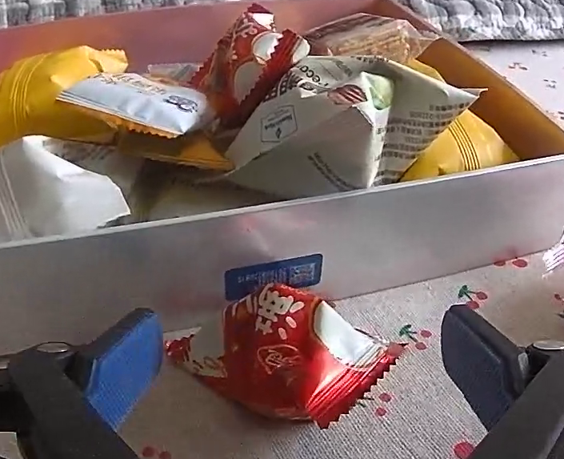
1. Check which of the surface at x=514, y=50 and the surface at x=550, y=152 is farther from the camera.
The surface at x=514, y=50.
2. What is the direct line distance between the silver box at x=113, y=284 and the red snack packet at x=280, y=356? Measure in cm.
About 6.0 cm.
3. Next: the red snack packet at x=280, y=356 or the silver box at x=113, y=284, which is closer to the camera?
The red snack packet.
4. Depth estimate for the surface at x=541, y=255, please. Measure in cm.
About 22.2 cm.
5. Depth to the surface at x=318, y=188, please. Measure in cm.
About 19.2 cm.
